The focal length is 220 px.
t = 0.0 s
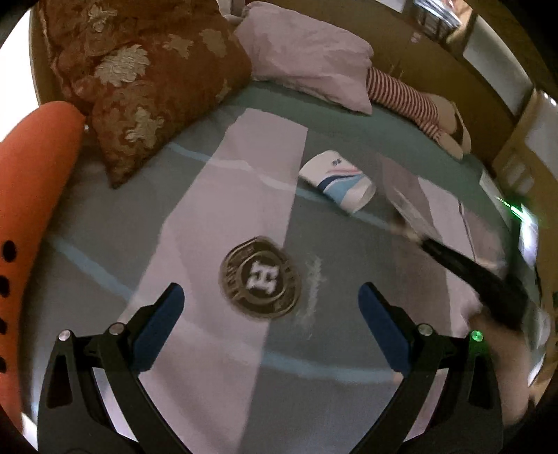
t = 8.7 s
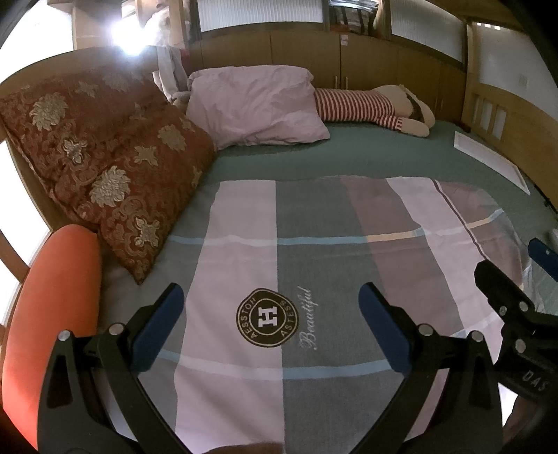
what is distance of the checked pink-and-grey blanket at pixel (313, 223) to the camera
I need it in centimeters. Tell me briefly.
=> 37.4 cm, roughly.
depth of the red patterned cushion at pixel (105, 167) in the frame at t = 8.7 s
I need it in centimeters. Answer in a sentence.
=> The red patterned cushion at pixel (105, 167) in the frame at t = 8.7 s sits about 26.9 cm away.
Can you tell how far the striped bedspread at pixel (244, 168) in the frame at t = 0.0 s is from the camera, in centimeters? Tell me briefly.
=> 28.0 cm.
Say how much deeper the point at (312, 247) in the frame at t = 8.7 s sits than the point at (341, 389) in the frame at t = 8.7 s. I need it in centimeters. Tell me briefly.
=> Around 15.8 cm, I think.
